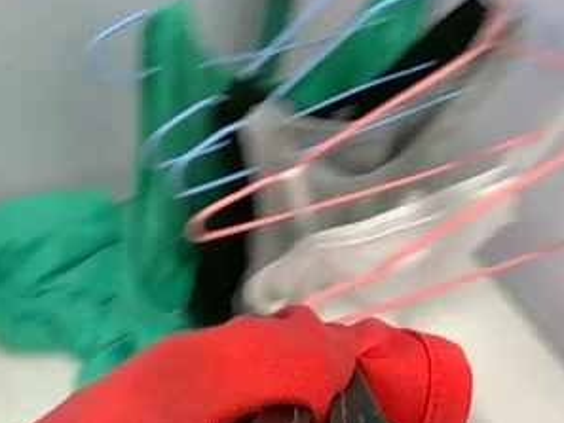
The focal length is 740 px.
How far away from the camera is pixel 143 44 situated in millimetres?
526

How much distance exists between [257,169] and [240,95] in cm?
5.0

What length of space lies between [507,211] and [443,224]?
0.281ft

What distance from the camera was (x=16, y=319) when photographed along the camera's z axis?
71.3 cm

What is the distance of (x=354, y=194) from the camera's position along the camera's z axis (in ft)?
1.999

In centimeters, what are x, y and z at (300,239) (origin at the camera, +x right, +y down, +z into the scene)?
(1.5, 2.3, 57.9)

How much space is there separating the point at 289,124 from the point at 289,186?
43 mm

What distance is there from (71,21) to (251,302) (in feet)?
1.050

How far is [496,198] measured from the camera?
0.645 m

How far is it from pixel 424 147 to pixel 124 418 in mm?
541

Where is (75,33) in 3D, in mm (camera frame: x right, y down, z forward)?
(-198, -170, 748)

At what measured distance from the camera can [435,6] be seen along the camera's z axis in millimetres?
744

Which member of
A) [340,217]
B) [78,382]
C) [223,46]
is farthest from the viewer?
[223,46]

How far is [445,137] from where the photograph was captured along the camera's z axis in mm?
645

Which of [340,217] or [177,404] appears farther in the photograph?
[340,217]

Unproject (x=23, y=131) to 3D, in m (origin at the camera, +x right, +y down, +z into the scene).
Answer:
(-0.267, -0.081, 0.799)

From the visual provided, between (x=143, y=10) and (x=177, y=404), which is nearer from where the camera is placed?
(x=177, y=404)

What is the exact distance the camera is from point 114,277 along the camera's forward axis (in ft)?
2.439

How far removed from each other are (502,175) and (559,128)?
64 millimetres

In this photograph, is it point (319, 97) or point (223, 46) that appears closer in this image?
point (319, 97)

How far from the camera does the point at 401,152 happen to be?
64.5cm

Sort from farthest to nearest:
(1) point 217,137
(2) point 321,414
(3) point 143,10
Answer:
(3) point 143,10 → (1) point 217,137 → (2) point 321,414

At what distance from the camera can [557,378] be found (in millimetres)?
829
